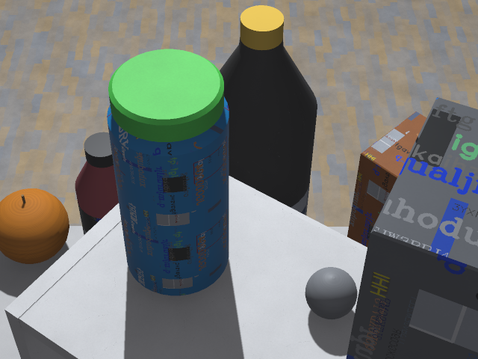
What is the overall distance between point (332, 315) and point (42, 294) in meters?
0.171

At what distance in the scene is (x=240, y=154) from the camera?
61.6 centimetres

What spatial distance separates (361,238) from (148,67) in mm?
353

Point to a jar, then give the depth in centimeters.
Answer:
(171, 168), 41.5 centimeters

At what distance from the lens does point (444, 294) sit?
27.5cm

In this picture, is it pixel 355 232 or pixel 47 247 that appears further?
pixel 47 247

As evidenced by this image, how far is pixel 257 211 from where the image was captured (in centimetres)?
54.6

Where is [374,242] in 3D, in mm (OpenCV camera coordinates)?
(44, 20, 273)

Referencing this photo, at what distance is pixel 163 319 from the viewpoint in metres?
0.488

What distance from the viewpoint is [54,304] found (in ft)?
1.623

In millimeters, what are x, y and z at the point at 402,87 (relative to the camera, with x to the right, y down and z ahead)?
(380, -212, 1958)

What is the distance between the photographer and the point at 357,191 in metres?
0.692

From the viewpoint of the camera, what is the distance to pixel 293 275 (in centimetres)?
51.1

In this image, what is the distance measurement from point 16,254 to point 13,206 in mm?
45

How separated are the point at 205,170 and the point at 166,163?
0.023 m

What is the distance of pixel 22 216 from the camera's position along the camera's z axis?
30.62 inches

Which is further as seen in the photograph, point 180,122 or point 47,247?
point 47,247

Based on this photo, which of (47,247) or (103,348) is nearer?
(103,348)
